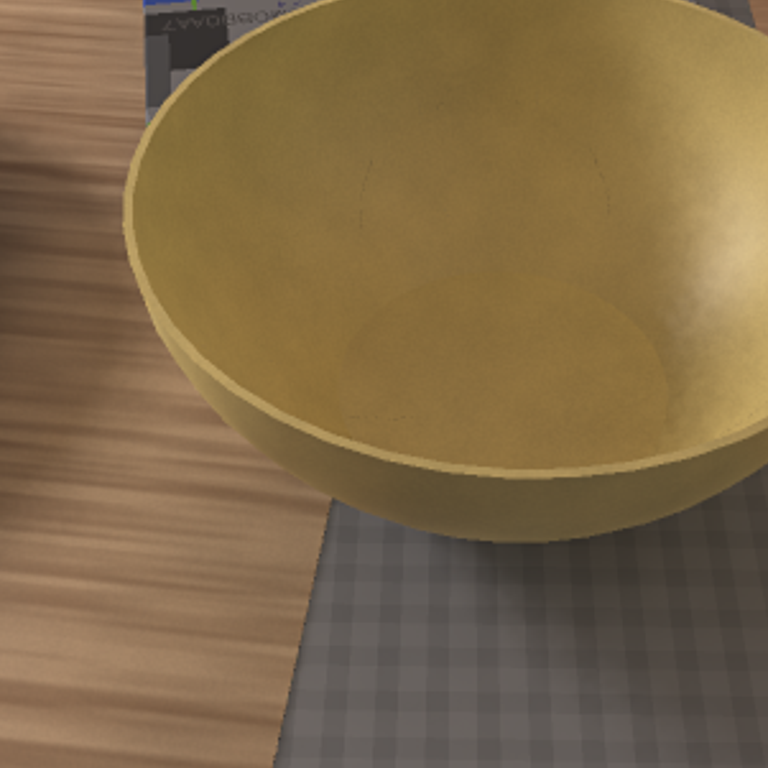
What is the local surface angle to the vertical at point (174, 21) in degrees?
90
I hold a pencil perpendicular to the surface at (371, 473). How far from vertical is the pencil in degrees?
83
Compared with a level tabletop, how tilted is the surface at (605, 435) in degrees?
0
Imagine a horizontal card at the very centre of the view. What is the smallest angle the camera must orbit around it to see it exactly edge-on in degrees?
47
